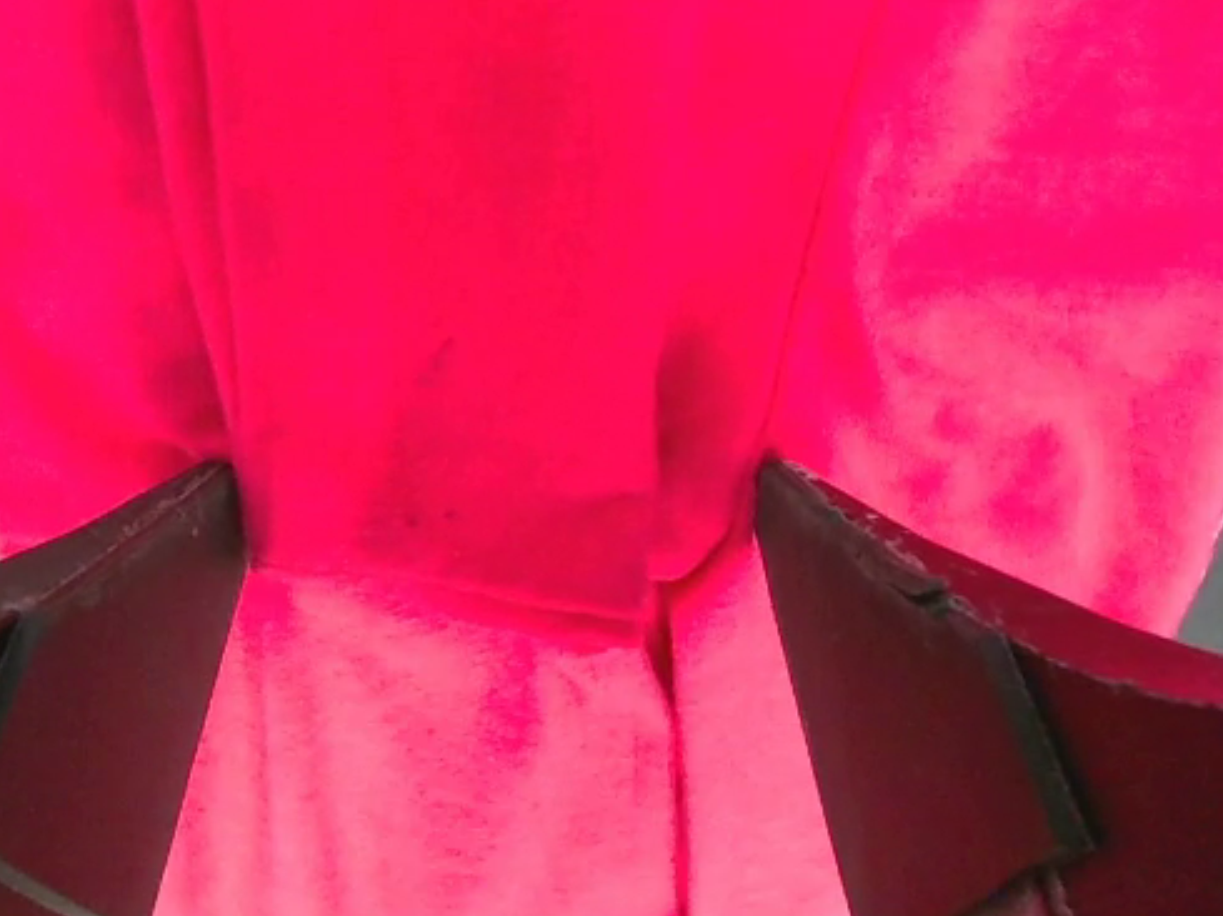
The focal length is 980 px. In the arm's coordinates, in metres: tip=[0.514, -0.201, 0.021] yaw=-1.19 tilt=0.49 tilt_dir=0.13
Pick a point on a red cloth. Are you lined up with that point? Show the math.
Red cloth: at (493, 146)
Going straight down, the gripper lands at: (498, 483)
Error right in the picture: about -0.003 m
Error up in the picture: about 0.053 m
Picture right, in the arm's axes = (cos(yaw), sin(yaw)) = (cos(-1.19), sin(-1.19)) = (0.372, -0.928)
Picture up, in the arm's axes = (-sin(yaw), cos(yaw)) = (0.928, 0.372)
Move = error right * picture right + error up * picture up = -0.003 * (0.372, -0.928) + 0.053 * (0.928, 0.372) = (0.048, 0.022) m
New position = tip + move = (0.514, -0.201) + (0.048, 0.022) = (0.562, -0.179) m
Distance to move = sqrt(0.048^2 + 0.022^2) = 0.053 m
Lined up (within 0.02 m)? 0.053 >= 0.02, so no
